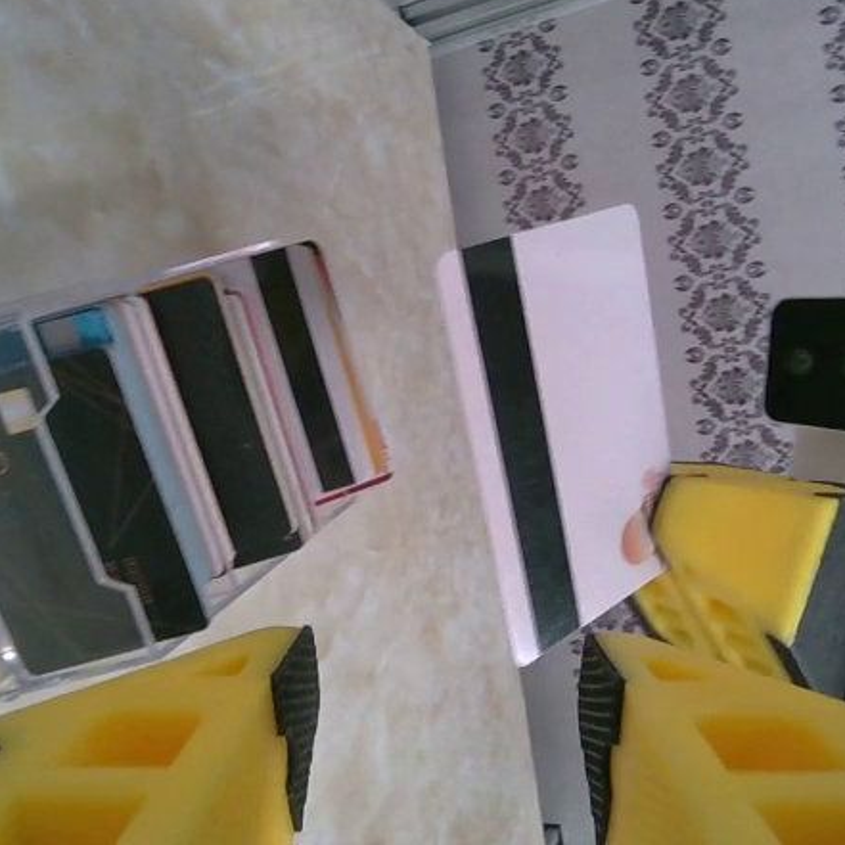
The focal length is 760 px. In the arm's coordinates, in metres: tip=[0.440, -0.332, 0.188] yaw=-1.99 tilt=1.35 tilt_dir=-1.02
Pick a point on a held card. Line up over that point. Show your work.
Held card: at (581, 386)
Where the gripper would land: left of the picture
Offset right in the picture ~ 0.046 m
Offset up in the picture ~ 0.060 m
Picture right, in the arm's axes = (cos(yaw), sin(yaw)) = (cos(-1.99), sin(-1.99)) = (-0.407, -0.913)
Picture up, in the arm's axes = (-sin(yaw), cos(yaw)) = (0.913, -0.407)
Move = offset right * picture right + offset up * picture up = 0.046 * (-0.407, -0.913) + 0.060 * (0.913, -0.407) = (0.036, -0.066) m
New position = tip + move = (0.440, -0.332) + (0.036, -0.066) = (0.476, -0.398) m
Length of the move = sqrt(0.036**2 + (-0.066)**2) = 0.075 m
Lined up before the move (within 0.02 m)? 0.075 >= 0.02, so no
